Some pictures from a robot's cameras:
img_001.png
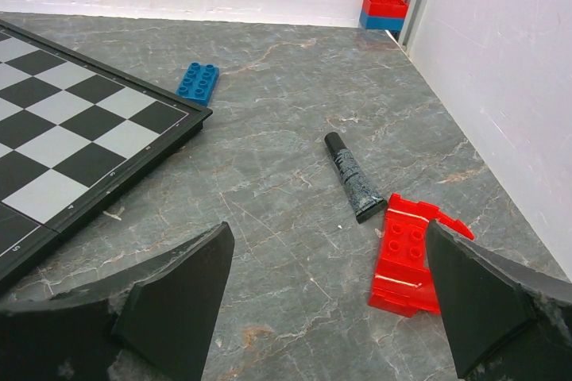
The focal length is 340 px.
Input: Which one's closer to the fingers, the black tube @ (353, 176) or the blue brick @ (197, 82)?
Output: black tube
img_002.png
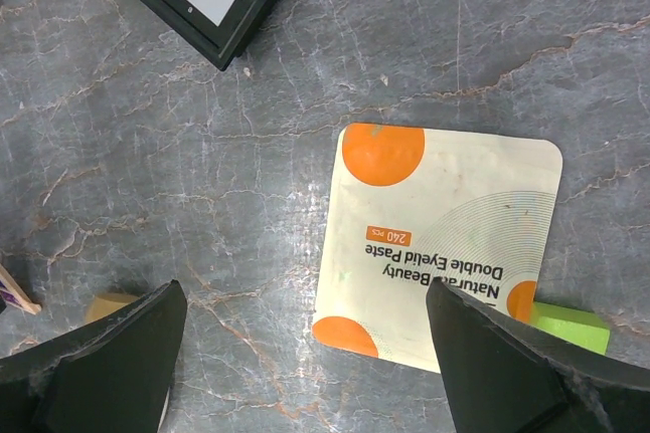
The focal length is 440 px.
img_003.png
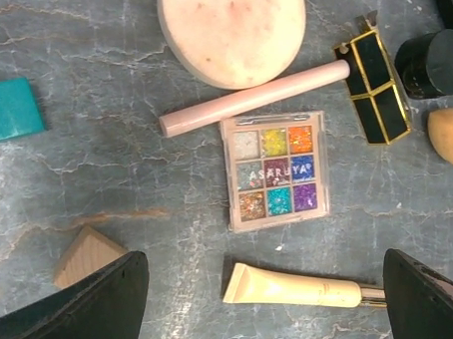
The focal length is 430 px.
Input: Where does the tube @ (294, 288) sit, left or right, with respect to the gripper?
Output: right
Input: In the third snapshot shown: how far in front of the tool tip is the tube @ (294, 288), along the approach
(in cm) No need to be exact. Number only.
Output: 6
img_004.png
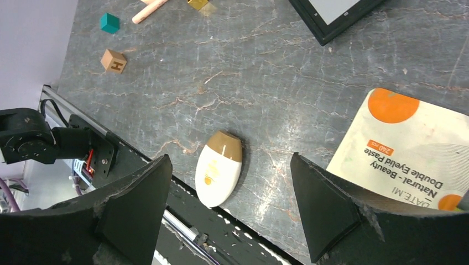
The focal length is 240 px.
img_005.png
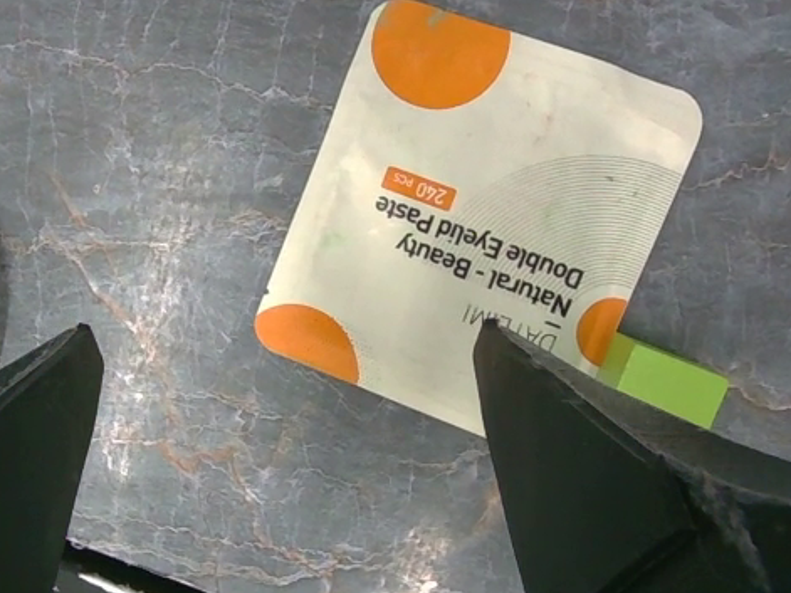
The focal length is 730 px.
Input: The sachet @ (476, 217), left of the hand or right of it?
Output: right
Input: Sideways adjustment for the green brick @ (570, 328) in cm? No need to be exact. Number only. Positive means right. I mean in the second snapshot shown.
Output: 10
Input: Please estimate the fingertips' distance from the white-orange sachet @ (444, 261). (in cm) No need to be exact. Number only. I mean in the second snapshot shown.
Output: 8
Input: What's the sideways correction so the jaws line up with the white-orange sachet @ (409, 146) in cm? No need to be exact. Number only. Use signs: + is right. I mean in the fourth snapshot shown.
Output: 16
